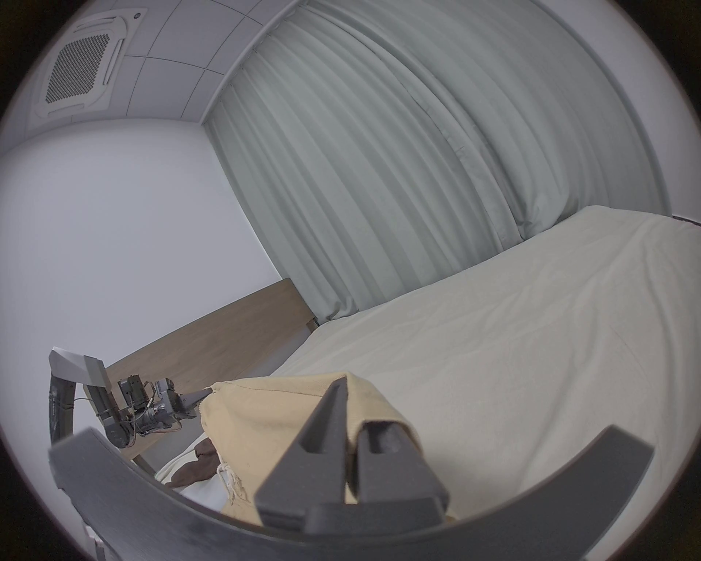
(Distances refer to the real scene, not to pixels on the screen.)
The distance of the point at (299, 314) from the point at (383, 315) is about 715mm.
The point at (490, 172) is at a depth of 691mm.
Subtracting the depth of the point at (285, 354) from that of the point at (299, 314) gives 234mm.
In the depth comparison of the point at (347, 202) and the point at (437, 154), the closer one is the point at (437, 154).
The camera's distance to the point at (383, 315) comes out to 987mm.
